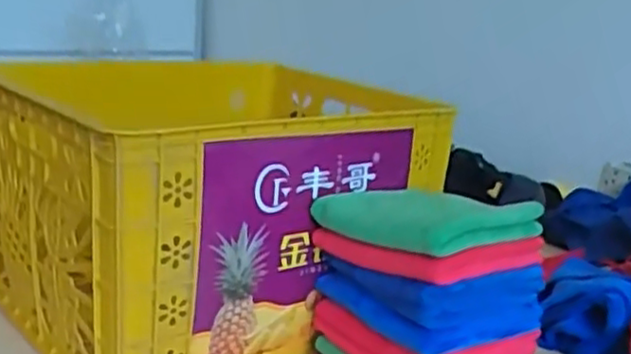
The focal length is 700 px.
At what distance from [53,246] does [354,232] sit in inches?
12.47

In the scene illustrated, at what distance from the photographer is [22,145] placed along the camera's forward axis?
79.8 centimetres

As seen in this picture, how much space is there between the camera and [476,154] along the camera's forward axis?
1.770 meters

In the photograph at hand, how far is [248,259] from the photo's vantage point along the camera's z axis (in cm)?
72.3

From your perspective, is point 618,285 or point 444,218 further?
point 618,285

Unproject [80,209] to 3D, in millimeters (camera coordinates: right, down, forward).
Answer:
(-226, 32, 675)

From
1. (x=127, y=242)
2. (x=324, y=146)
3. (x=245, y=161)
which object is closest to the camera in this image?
(x=127, y=242)

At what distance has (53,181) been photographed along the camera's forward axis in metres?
0.741

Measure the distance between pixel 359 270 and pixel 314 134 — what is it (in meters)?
0.160

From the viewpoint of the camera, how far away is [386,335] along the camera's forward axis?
27.96 inches

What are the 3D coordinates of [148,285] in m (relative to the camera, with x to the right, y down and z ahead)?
(-0.157, 0.102, 0.657)

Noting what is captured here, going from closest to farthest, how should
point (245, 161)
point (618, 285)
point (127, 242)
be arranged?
point (127, 242) → point (245, 161) → point (618, 285)

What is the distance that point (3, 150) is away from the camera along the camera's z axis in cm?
86.4

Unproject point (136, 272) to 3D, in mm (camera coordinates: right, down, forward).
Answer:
(-166, 88, 649)

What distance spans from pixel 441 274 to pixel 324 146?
218mm

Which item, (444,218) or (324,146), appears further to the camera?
(324,146)

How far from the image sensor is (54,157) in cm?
72.7

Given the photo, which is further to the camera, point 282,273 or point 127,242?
point 282,273

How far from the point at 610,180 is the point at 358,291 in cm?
99.8

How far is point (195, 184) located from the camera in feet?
2.177

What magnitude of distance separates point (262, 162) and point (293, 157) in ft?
0.128

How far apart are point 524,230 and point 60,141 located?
18.90 inches

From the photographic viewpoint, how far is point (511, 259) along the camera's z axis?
2.328 feet
